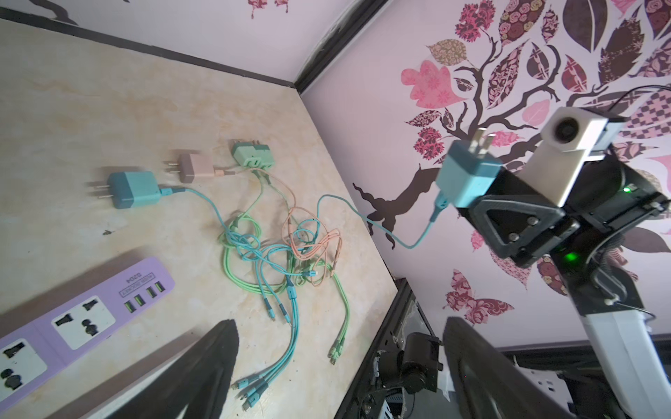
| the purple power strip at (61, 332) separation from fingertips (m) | 0.291 |
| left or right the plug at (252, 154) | left |
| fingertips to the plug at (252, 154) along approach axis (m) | 0.405 |
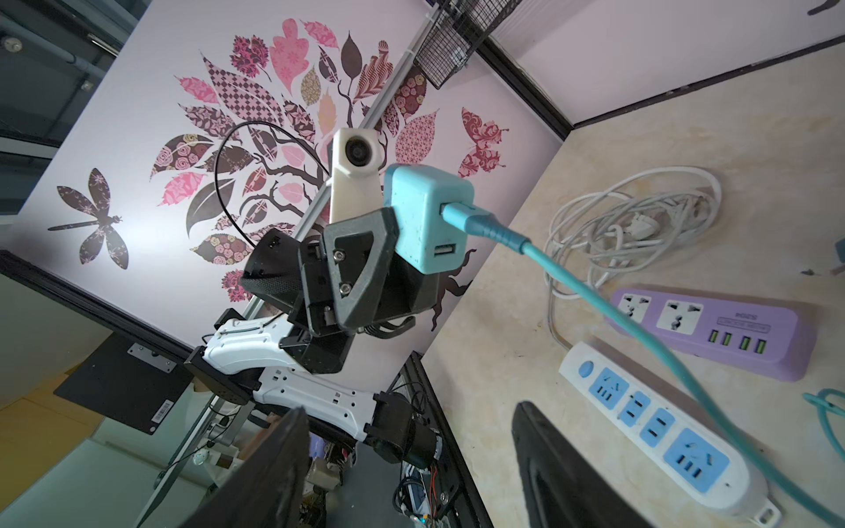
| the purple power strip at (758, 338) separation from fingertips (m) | 0.338 |
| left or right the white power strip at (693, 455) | right |
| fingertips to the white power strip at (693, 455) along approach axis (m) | 0.085 |
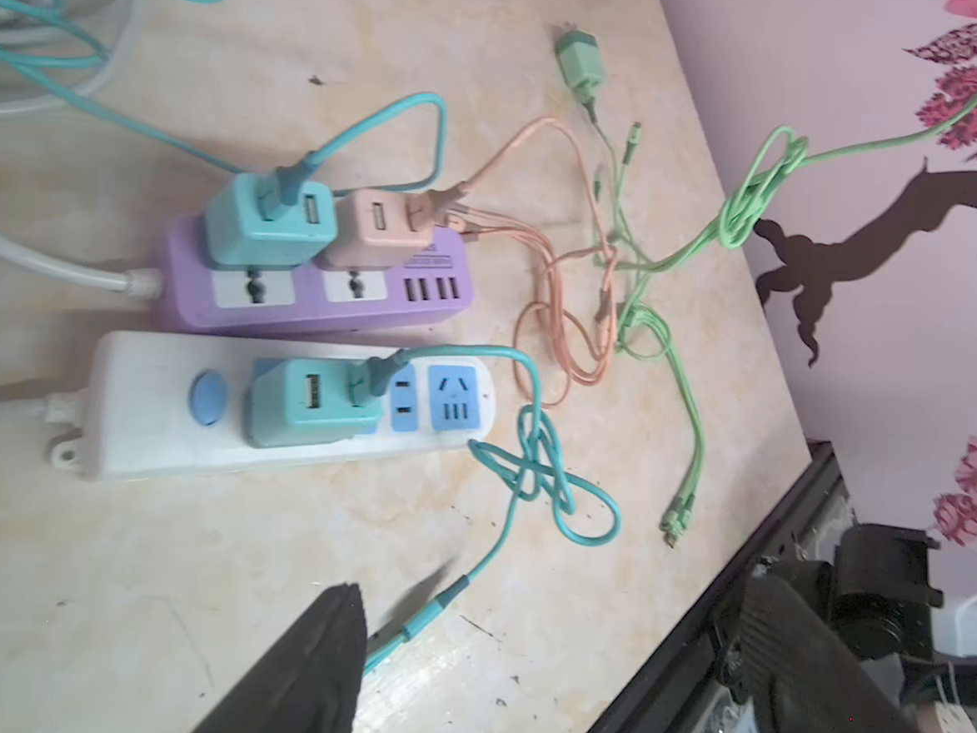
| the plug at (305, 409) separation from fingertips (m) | 0.149 |
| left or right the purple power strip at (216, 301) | left |
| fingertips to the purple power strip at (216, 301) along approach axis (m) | 0.154 |
